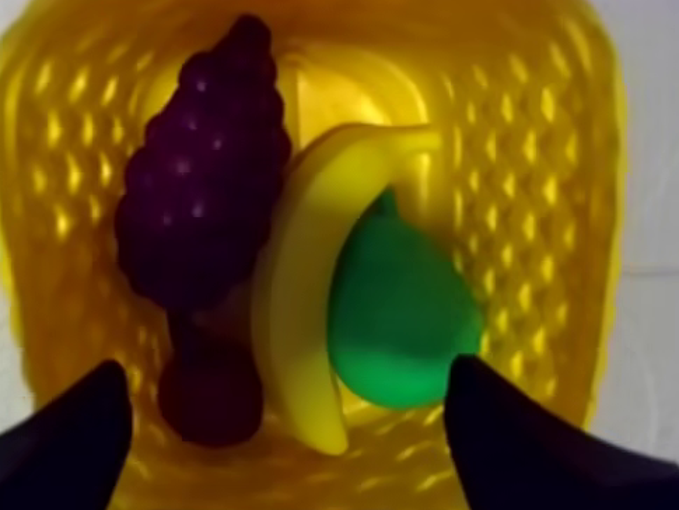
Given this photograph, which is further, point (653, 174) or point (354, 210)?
point (653, 174)

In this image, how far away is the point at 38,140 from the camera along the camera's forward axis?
131mm

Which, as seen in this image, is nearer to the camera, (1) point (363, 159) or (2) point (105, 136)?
(2) point (105, 136)

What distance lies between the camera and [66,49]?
13.0 cm

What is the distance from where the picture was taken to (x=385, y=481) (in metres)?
0.226

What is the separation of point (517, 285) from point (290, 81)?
12.3cm

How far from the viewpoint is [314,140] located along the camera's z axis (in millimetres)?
224

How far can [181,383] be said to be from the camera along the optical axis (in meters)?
0.207

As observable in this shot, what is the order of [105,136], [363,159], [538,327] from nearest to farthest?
[105,136] < [538,327] < [363,159]

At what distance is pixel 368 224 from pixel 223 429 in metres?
0.103

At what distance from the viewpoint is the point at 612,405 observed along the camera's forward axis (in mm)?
294

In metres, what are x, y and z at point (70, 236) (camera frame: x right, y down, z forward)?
(-0.082, -0.006, 0.153)

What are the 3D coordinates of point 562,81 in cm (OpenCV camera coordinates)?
(7.3, -5.6, 16.1)

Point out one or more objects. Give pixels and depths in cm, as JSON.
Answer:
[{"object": "yellow basket", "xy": [522, 175], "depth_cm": 19.5}, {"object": "banana", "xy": [300, 273], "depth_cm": 20.6}]

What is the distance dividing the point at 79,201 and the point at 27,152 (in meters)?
0.033

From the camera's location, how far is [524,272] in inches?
7.96

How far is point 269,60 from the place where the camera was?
19.0 cm

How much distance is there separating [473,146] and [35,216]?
0.166 meters
